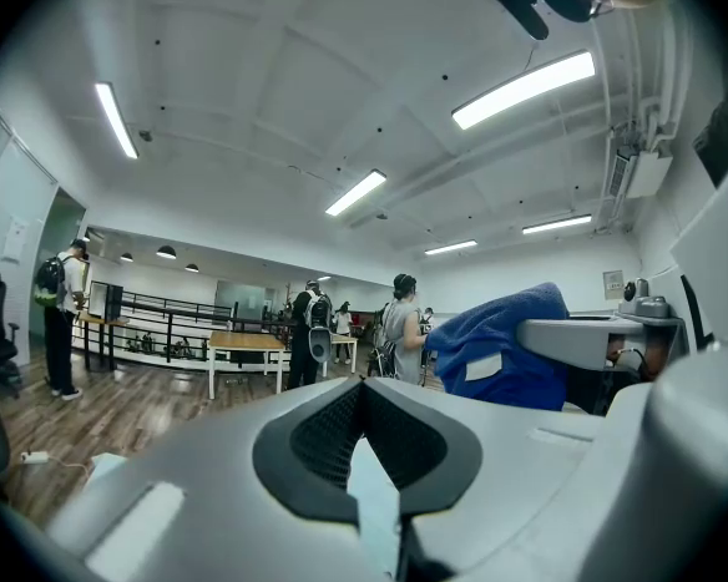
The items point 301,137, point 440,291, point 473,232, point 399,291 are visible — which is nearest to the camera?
point 399,291

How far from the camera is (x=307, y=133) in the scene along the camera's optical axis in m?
2.115

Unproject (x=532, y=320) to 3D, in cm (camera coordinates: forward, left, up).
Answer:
(13.7, -15.3, -2.8)

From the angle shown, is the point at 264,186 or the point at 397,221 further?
the point at 397,221

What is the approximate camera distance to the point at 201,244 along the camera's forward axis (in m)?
2.517

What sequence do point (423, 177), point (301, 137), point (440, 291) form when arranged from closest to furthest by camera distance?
1. point (301, 137)
2. point (423, 177)
3. point (440, 291)

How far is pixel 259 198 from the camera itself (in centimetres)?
307.4

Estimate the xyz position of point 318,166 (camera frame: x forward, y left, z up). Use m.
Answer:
(2.706, 0.750, 2.060)

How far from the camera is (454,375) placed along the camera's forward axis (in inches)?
7.30

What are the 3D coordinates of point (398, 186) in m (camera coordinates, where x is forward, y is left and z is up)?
(3.014, -0.607, 1.843)

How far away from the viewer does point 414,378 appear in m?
1.396

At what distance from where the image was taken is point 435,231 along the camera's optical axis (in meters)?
4.180

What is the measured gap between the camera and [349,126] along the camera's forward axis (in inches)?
78.56

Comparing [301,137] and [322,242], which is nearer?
[301,137]

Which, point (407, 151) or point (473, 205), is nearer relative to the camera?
point (407, 151)

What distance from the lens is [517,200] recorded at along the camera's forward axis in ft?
8.548

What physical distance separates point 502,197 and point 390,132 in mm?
2245

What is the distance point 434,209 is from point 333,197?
6.613ft

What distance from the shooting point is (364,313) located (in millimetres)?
6490

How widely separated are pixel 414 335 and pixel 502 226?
363.2cm

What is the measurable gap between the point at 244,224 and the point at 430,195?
3.395m

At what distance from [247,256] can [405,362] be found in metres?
3.161

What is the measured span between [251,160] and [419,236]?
3.988 meters
